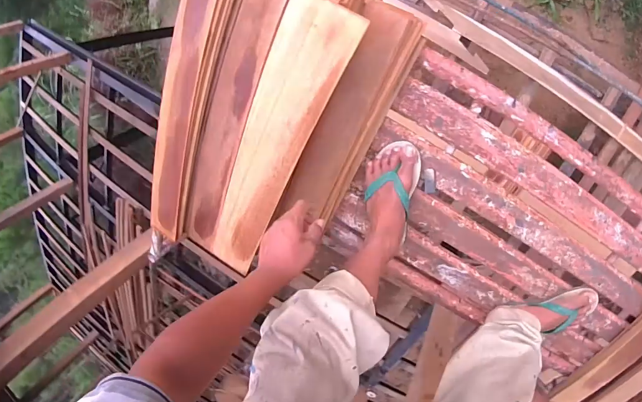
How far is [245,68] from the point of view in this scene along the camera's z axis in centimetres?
60.2

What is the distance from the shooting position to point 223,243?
30.76 inches

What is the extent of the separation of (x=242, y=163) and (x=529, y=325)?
2.064ft

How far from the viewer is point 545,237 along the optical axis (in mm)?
658

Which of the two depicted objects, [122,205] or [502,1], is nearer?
[502,1]

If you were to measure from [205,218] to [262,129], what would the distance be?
25.8 cm

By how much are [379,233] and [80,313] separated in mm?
1239

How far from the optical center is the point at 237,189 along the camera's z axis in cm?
71.1

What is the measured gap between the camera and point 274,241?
562 mm

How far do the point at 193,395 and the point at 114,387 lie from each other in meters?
0.131

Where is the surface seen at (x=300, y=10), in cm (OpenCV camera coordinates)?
(-3.5, -28.1, 51.8)

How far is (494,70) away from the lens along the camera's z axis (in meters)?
1.977

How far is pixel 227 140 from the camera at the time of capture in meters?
0.673

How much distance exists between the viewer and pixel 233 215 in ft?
2.427

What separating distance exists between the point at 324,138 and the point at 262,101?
13.6 centimetres

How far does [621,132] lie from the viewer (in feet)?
4.703

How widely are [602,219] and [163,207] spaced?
0.875 metres

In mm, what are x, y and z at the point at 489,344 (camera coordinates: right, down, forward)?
(303, 266, 617)

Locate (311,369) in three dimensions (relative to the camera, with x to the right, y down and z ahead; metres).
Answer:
(-0.014, 0.201, 0.427)
